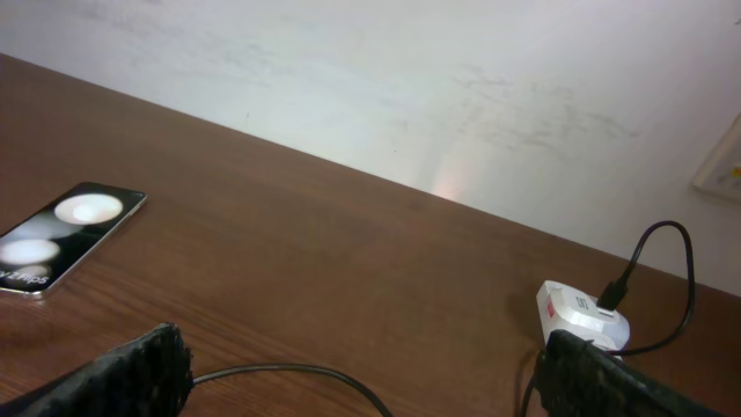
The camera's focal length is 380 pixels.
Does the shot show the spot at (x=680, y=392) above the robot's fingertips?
no
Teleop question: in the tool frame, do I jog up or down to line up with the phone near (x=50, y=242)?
down
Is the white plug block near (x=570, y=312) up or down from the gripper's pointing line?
down
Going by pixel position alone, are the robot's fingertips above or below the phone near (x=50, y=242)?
below
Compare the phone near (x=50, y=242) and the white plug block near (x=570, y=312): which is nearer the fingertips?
the white plug block
